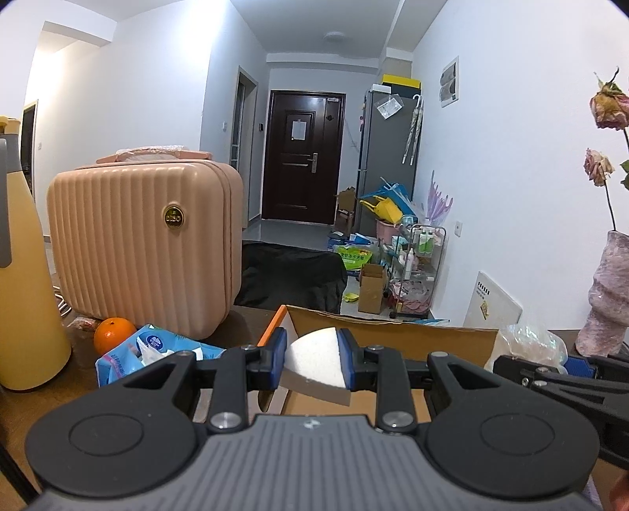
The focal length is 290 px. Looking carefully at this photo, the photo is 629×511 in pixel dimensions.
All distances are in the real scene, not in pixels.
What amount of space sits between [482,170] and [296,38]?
3.282 m

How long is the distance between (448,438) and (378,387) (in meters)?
0.030

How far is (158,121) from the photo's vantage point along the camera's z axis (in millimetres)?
2253

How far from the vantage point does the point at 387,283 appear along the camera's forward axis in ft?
7.306

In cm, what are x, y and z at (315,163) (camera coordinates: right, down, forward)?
(2.9, -155.0, 444.4)

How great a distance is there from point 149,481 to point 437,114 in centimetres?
259.5

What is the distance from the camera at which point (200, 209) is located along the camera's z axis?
305mm

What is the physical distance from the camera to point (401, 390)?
0.238 feet

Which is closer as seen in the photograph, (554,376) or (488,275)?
(554,376)

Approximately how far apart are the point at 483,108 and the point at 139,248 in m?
1.714

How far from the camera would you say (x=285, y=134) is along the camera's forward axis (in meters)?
4.330

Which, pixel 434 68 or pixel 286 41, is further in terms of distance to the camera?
pixel 286 41

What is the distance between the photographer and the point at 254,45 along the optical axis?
3.033m

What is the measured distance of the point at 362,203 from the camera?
8.836 ft

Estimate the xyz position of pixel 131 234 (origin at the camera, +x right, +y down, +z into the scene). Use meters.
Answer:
(-0.225, -0.034, 0.313)

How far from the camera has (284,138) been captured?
4.348m

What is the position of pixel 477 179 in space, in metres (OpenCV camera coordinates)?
(0.914, -0.461, 1.405)

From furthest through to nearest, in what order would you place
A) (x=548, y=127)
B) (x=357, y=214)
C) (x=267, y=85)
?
1. (x=267, y=85)
2. (x=357, y=214)
3. (x=548, y=127)

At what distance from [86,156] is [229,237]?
332.4 cm

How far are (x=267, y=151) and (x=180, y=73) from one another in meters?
2.398

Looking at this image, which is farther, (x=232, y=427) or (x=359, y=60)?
(x=359, y=60)

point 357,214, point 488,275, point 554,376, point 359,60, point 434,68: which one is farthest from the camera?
point 359,60

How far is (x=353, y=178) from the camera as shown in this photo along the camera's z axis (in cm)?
445.2
